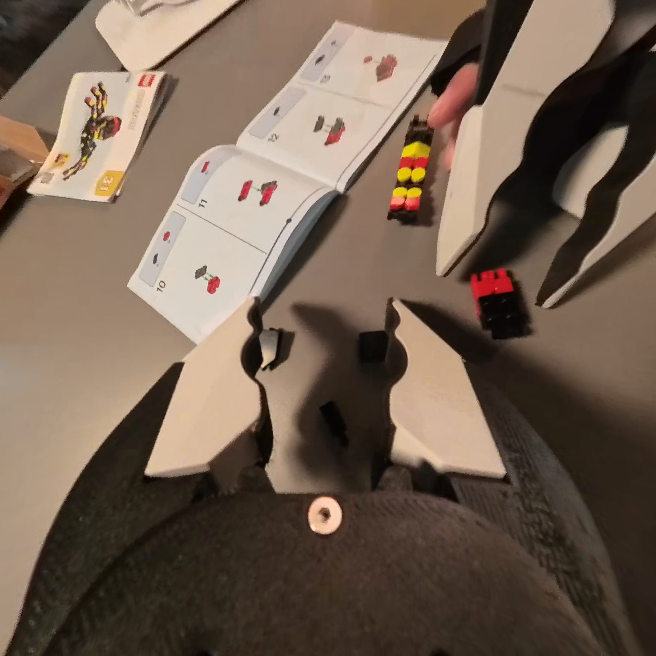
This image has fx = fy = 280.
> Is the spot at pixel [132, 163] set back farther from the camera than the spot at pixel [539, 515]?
yes
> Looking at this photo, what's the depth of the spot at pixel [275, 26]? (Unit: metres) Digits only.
0.245
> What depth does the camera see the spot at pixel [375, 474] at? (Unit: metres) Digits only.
0.134
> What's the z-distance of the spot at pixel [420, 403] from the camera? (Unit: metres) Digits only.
0.077
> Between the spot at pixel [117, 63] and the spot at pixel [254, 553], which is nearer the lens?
spot at pixel [254, 553]
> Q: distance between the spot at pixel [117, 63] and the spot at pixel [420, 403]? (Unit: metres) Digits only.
0.442
